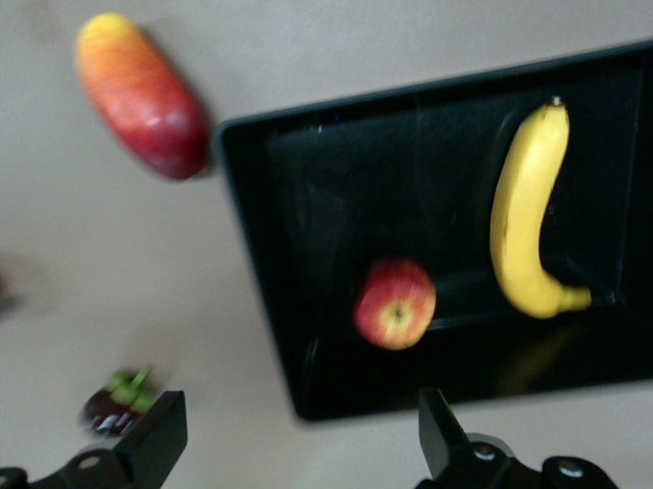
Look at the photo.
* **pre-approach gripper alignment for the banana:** 165 mm right, 76 mm up.
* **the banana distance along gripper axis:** 155 mm.
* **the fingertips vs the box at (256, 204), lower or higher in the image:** Lower.
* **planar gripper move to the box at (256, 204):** 43 mm left, 84 mm up.
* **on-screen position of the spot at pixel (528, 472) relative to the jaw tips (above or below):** Below.
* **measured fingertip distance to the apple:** 166 mm.
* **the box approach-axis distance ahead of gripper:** 130 mm.
